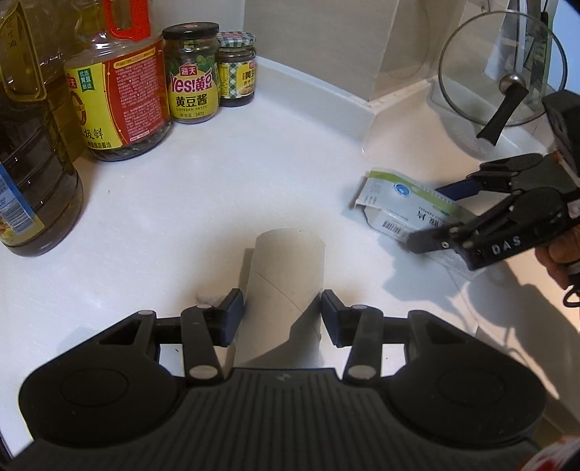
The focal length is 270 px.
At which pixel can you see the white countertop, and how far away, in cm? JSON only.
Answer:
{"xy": [181, 217], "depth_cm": 22.1}

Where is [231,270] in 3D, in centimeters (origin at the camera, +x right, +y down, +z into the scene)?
(-3.8, 3.0, 19.9)

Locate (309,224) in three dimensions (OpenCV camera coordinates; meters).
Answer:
(0.023, -0.005, 0.233)

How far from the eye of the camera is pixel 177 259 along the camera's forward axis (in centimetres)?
19.7

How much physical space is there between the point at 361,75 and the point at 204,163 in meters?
0.202

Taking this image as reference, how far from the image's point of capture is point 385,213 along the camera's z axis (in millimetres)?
219

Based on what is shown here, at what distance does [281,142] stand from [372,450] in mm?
303

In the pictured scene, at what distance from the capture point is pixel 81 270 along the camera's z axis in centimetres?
17.6

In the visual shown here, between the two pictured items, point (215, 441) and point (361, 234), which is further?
point (361, 234)

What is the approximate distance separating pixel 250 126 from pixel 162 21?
0.614 feet

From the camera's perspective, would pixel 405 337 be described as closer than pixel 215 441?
No

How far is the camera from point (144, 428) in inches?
1.50

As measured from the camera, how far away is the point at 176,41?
221mm

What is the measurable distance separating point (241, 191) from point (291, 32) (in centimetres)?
22.9

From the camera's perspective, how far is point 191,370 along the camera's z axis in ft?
0.201

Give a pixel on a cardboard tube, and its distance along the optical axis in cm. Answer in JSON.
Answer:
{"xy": [286, 268], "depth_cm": 14.1}

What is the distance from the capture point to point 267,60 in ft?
1.095

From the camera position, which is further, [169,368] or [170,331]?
[169,368]

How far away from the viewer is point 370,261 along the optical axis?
0.217 meters
